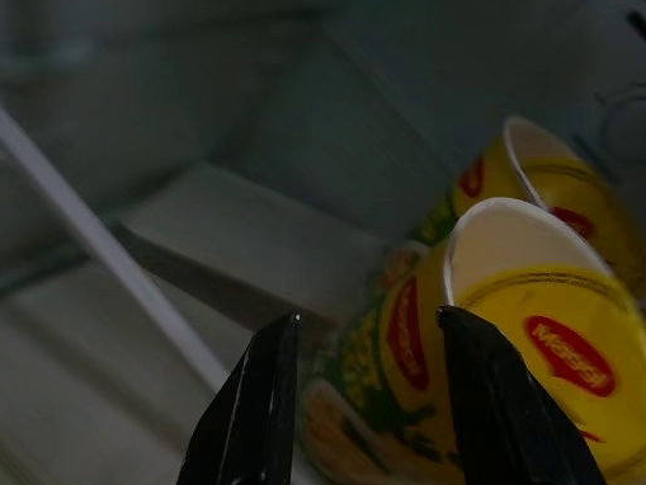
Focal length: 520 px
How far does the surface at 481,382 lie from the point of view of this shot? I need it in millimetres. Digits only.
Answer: 84
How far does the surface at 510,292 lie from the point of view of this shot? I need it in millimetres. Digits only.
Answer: 159
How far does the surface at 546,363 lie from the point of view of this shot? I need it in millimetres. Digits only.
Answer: 152
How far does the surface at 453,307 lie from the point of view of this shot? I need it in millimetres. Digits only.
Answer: 106
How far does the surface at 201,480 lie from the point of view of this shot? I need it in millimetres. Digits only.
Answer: 69
